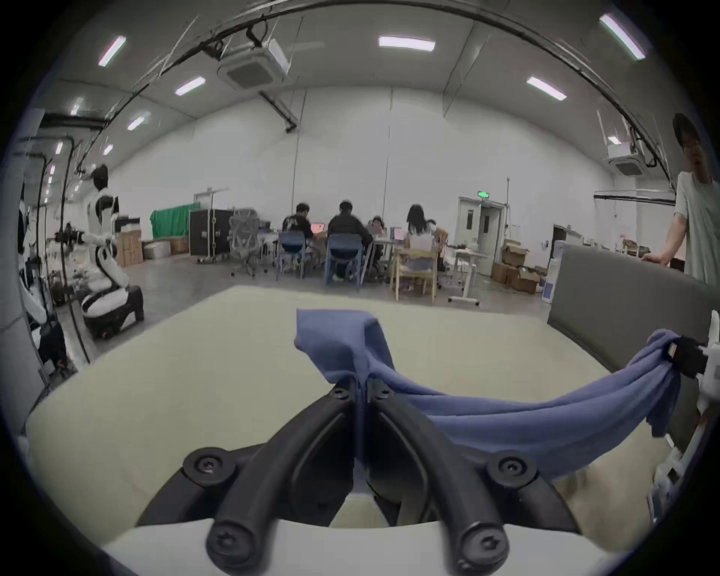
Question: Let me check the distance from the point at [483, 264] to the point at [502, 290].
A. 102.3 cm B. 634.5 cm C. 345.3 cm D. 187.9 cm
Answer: D

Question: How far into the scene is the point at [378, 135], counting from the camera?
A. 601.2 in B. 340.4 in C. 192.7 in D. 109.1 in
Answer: C

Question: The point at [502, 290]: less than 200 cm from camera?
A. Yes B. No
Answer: B

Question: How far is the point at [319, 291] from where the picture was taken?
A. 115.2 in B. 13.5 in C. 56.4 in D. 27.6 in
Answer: A

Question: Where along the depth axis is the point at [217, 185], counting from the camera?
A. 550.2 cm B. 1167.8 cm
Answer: A

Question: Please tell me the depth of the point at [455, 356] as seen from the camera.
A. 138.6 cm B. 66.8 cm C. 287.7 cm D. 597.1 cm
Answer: B

